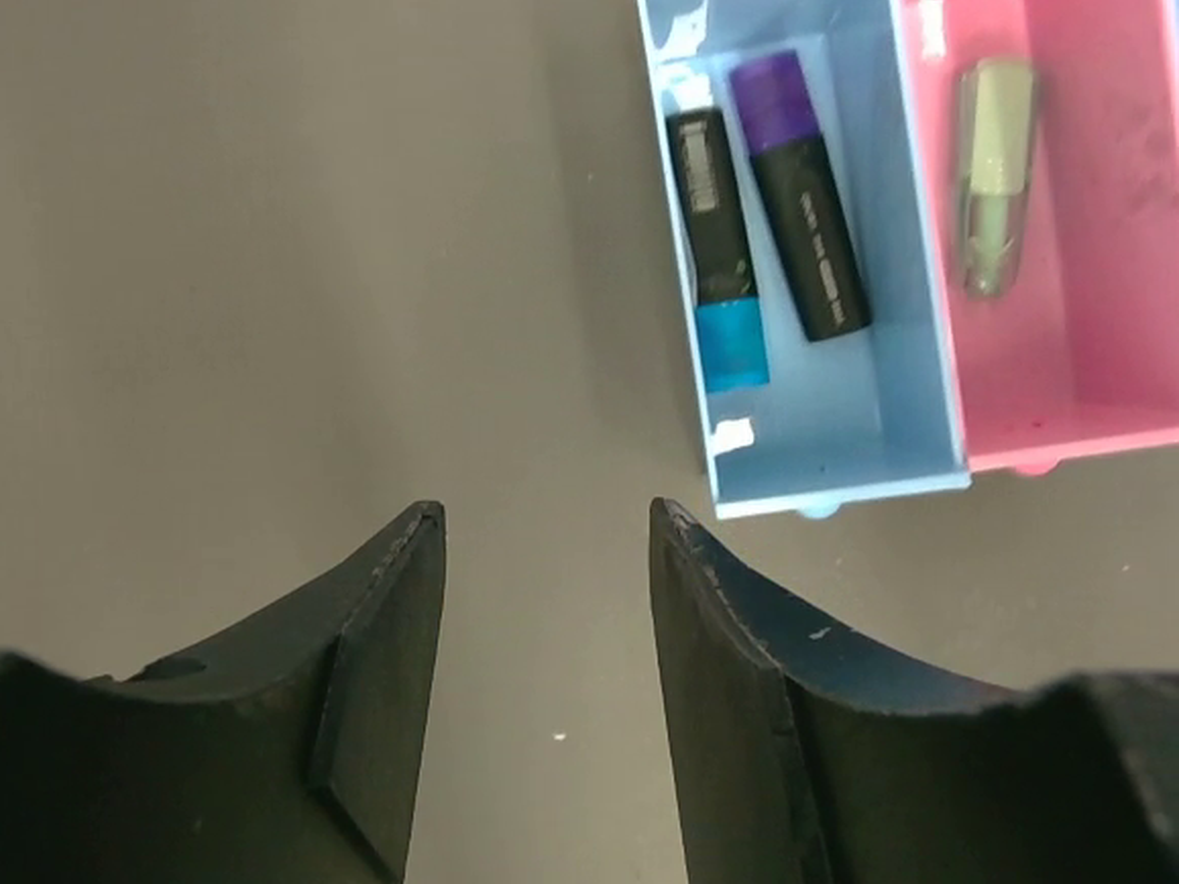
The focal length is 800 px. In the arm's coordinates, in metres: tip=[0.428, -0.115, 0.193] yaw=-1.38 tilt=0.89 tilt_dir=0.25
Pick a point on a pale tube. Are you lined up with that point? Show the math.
Pale tube: pixel (994, 172)
Spot straight below the gripper: (579, 472)
Gap right in the picture ≈ 0.150 m
Gap up in the picture ≈ 0.109 m
Picture right, in the arm's axes = (cos(yaw), sin(yaw)) = (cos(-1.38), sin(-1.38)) = (0.190, -0.982)
Picture up, in the arm's axes = (-sin(yaw), cos(yaw)) = (0.982, 0.190)
Move = gap right * picture right + gap up * picture up = 0.150 * (0.190, -0.982) + 0.109 * (0.982, 0.190) = (0.136, -0.127) m
New position = tip + move = (0.428, -0.115) + (0.136, -0.127) = (0.564, -0.242) m
Distance to move = sqrt(0.136^2 + (-0.127)^2) = 0.186 m
Lined up (within 0.02 m)? 0.186 >= 0.02, so no
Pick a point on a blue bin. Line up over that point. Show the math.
Blue bin: pixel (854, 406)
Spot straight below the gripper: (579, 472)
Gap right in the picture ≈ 0.105 m
Gap up in the picture ≈ 0.026 m
Picture right, in the arm's axes = (cos(yaw), sin(yaw)) = (cos(-1.38), sin(-1.38)) = (0.190, -0.982)
Picture up, in the arm's axes = (-sin(yaw), cos(yaw)) = (0.982, 0.190)
Move = gap right * picture right + gap up * picture up = 0.105 * (0.190, -0.982) + 0.026 * (0.982, 0.190) = (0.045, -0.098) m
New position = tip + move = (0.428, -0.115) + (0.045, -0.098) = (0.473, -0.213) m
Distance to move = sqrt(0.045^2 + (-0.098)^2) = 0.108 m
Lined up to begin with (within 0.02 m)? 0.108 >= 0.02, so no
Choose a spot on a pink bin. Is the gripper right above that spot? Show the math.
Pink bin: pixel (1098, 335)
Spot straight below the gripper: (579, 472)
Gap right in the picture ≈ 0.184 m
Gap up in the picture ≈ 0.050 m
Picture right, in the arm's axes = (cos(yaw), sin(yaw)) = (cos(-1.38), sin(-1.38)) = (0.190, -0.982)
Picture up, in the arm's axes = (-sin(yaw), cos(yaw)) = (0.982, 0.190)
Move = gap right * picture right + gap up * picture up = 0.184 * (0.190, -0.982) + 0.050 * (0.982, 0.190) = (0.084, -0.171) m
New position = tip + move = (0.428, -0.115) + (0.084, -0.171) = (0.512, -0.286) m
Distance to move = sqrt(0.084^2 + (-0.171)^2) = 0.191 m
Lined up (within 0.02 m)? 0.191 >= 0.02, so no
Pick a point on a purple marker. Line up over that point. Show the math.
Purple marker: pixel (803, 202)
Spot straight below the gripper: (579, 472)
Gap right in the picture ≈ 0.082 m
Gap up in the picture ≈ 0.098 m
Picture right, in the arm's axes = (cos(yaw), sin(yaw)) = (cos(-1.38), sin(-1.38)) = (0.190, -0.982)
Picture up, in the arm's axes = (-sin(yaw), cos(yaw)) = (0.982, 0.190)
Move = gap right * picture right + gap up * picture up = 0.082 * (0.190, -0.982) + 0.098 * (0.982, 0.190) = (0.112, -0.062) m
New position = tip + move = (0.428, -0.115) + (0.112, -0.062) = (0.540, -0.177) m
Distance to move = sqrt(0.112^2 + (-0.062)^2) = 0.128 m
Lined up to begin with (within 0.02 m)? 0.128 >= 0.02, so no
